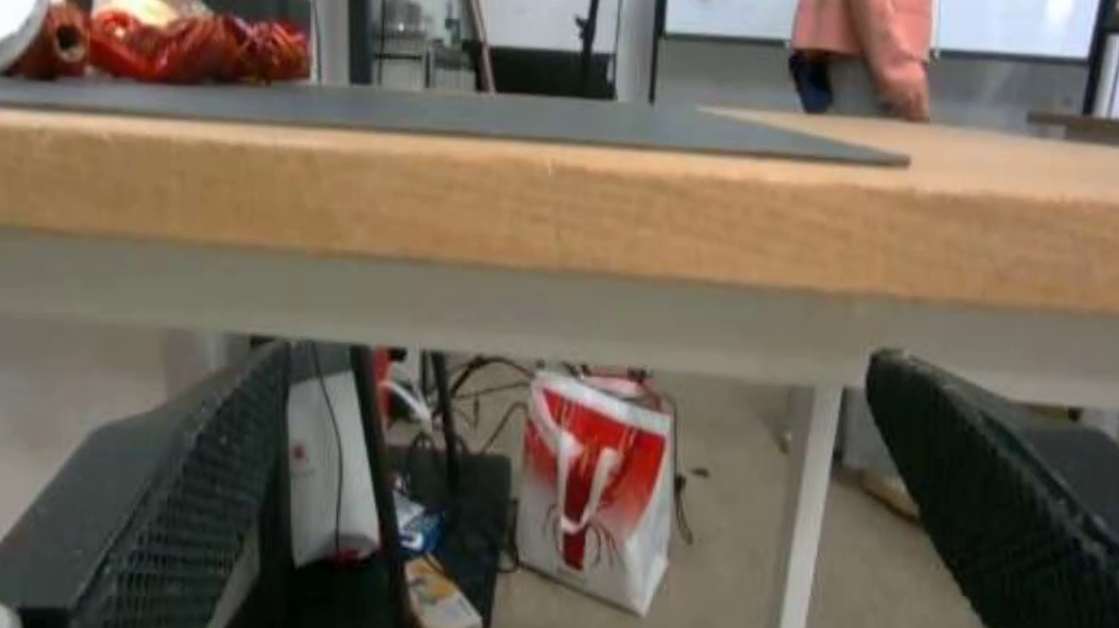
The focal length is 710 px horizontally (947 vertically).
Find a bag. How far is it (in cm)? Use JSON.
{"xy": [598, 436], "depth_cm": 135.0}
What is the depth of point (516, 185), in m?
0.169
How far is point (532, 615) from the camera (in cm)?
135.5
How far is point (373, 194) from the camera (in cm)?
17.3
